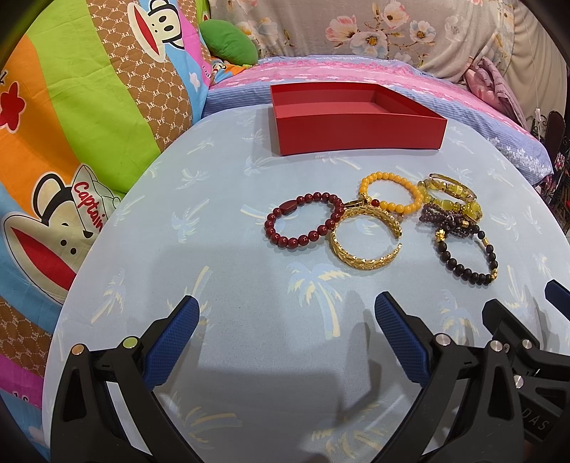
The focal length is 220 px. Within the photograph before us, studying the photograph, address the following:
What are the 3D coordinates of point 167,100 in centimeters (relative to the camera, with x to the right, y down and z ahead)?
(-22.0, -24.4, 31.3)

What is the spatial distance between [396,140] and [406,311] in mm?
217

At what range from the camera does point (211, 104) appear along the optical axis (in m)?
0.48

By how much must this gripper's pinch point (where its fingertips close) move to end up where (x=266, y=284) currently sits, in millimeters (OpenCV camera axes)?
(-12, 0, 11)

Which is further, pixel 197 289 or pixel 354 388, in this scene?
pixel 197 289

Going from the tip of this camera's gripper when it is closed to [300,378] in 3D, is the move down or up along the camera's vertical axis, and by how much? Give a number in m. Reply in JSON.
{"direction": "down", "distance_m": 0.045}

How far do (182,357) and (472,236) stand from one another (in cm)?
25.0

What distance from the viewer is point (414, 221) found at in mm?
165

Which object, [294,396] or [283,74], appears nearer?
[294,396]

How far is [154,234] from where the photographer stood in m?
0.18

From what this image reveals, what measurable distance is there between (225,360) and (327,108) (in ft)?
1.38

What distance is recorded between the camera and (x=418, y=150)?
246mm

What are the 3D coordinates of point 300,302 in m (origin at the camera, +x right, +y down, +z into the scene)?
(0.010, 0.044, 0.131)

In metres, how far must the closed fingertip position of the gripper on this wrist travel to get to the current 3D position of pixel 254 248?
0.04

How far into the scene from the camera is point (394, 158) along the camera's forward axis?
0.23m

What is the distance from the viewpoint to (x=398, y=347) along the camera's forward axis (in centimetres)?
7.9

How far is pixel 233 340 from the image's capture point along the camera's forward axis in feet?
0.38

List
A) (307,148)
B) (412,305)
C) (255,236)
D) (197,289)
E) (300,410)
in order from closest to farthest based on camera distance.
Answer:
(300,410)
(412,305)
(197,289)
(255,236)
(307,148)

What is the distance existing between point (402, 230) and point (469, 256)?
0.223ft

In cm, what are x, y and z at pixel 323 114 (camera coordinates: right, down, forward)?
(4.1, -12.4, 20.6)

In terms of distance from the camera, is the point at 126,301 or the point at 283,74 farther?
the point at 283,74

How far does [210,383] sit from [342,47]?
139.2cm

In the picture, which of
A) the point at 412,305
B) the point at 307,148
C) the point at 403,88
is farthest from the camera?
the point at 403,88

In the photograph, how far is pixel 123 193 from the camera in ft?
0.89

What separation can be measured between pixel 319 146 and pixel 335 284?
0.17m

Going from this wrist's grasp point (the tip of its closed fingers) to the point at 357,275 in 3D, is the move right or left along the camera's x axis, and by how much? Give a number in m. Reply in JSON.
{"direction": "right", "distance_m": 0.049}

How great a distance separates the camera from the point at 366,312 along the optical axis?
4.80 inches
